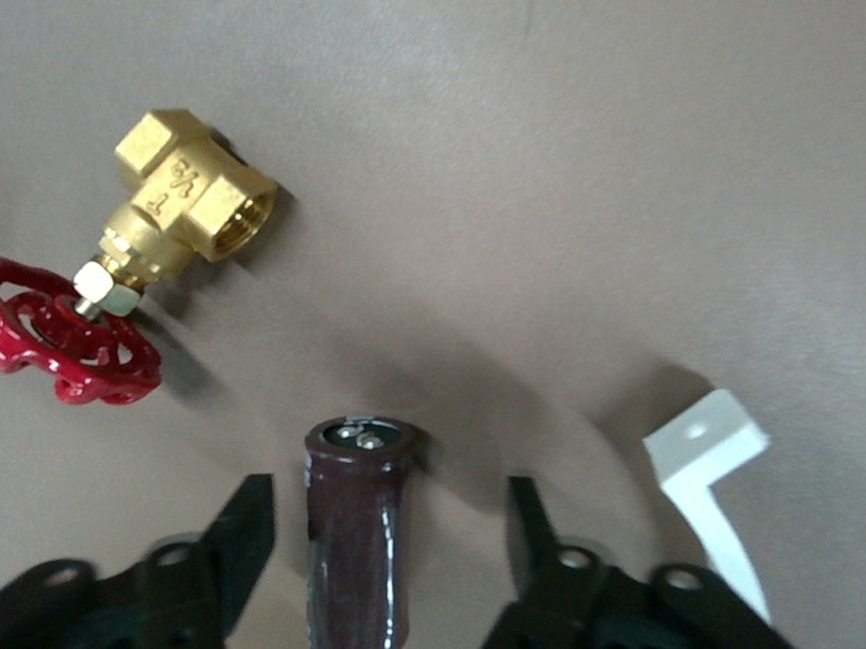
Would shoving the brass valve seen at [198, 201] rightward bring it closer to the middle of the picture? Yes
Which piece, right or left, would the brass valve seen at [198, 201] land in if the picture were sliced top to bottom at a point between the brass valve seen at [198, 201] and the dark brown capacitor? Left
Nudging the red-handled valve seen at [99, 359] sideways with fingers on its left side in the camera's view: toward the gripper or away from the gripper? Toward the gripper
If a tool must reach the red-handled valve seen at [99, 359] from the side facing the dark brown capacitor, is that right or left, from the camera's view? Right
